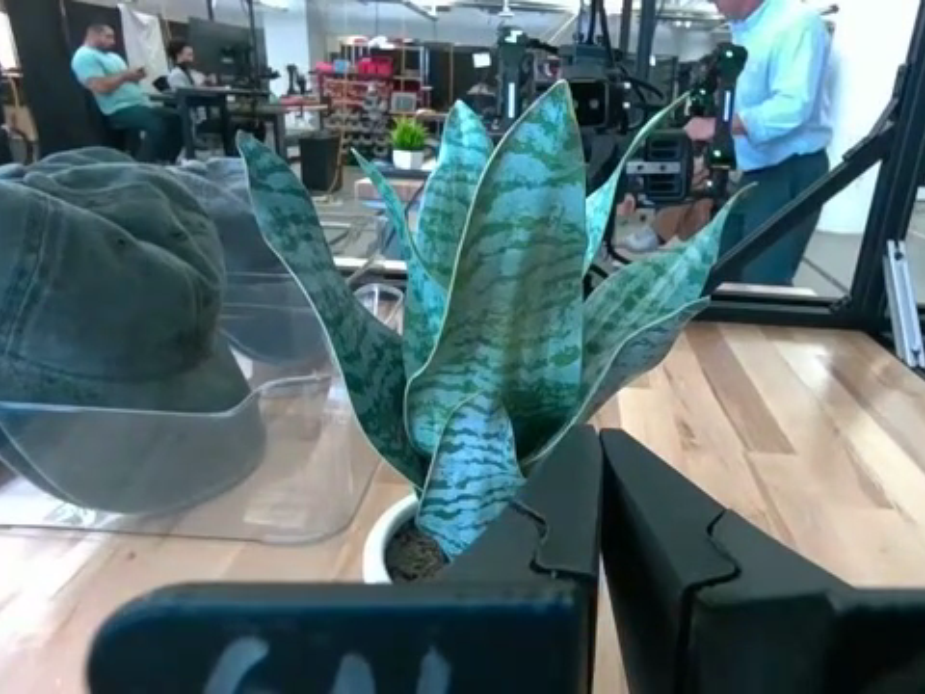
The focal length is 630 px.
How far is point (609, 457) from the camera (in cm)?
9.3
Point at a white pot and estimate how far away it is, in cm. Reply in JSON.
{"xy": [396, 517], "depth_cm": 25.9}
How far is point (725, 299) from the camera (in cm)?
78.5
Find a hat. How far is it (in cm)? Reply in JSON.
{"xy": [87, 374], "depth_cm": 34.6}
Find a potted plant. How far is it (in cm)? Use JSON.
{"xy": [502, 195], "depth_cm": 15.8}
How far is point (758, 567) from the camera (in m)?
0.061
